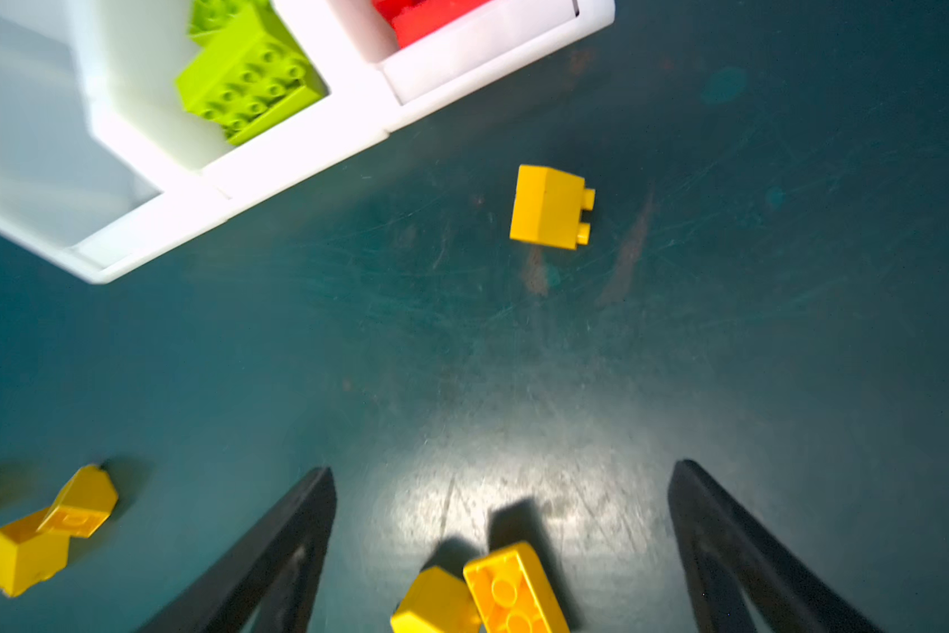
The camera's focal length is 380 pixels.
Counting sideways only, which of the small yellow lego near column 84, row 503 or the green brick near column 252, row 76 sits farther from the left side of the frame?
the green brick
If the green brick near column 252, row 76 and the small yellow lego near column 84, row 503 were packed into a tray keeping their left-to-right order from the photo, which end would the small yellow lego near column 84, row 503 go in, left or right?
left
